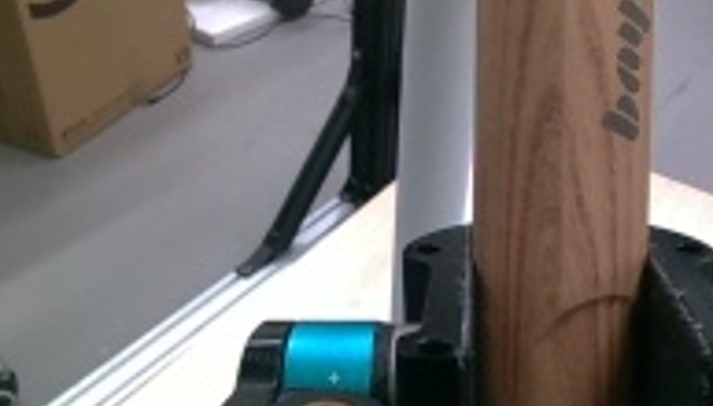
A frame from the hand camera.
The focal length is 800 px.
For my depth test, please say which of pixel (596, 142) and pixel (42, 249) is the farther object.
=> pixel (42, 249)
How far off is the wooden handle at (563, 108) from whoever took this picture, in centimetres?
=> 8.9
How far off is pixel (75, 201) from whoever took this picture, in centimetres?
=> 176.9
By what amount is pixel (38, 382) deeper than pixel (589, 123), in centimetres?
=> 128.4
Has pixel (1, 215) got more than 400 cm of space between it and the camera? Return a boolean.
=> False
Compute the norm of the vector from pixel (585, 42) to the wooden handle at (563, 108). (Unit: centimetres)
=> 0.8
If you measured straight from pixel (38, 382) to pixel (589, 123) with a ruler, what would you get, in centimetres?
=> 142.3
